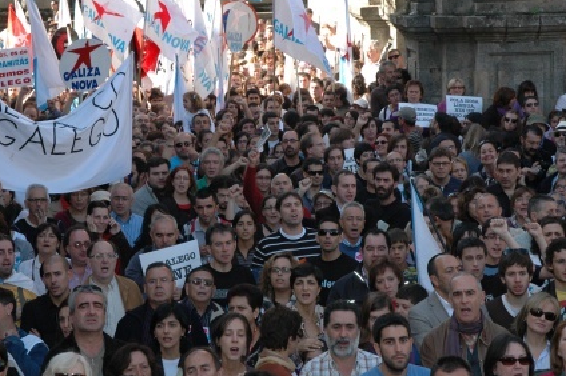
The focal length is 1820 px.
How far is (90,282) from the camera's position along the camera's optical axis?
11.5 metres

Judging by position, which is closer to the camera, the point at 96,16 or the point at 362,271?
the point at 362,271

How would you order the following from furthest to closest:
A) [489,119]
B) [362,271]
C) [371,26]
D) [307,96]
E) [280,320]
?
1. [371,26]
2. [307,96]
3. [489,119]
4. [362,271]
5. [280,320]

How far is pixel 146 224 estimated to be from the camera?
519 inches

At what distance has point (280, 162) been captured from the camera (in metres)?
16.3

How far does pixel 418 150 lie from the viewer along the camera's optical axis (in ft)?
57.5

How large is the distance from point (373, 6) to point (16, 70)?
11.6 m

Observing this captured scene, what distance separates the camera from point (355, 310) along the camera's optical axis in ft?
31.5

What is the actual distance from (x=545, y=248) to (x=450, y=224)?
1.24 m

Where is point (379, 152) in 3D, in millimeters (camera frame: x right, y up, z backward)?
(858, 313, -16112)

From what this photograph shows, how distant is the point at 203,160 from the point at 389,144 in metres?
1.81

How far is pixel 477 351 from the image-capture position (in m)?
9.76

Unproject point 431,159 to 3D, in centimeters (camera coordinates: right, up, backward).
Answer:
(120, 23, -1459)

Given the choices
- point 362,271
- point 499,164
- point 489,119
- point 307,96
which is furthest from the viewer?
point 307,96

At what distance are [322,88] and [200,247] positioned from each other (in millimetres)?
11280

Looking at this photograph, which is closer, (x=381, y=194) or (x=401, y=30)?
(x=381, y=194)

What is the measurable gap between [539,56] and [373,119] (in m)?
4.31

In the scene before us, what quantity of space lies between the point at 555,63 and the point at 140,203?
8276 mm

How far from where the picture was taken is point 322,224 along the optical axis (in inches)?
478

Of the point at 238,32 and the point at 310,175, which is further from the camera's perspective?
the point at 238,32

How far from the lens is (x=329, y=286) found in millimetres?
11943

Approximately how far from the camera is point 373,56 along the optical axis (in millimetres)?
27664

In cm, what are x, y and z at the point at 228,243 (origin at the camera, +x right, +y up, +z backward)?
(-35, -36, -1173)
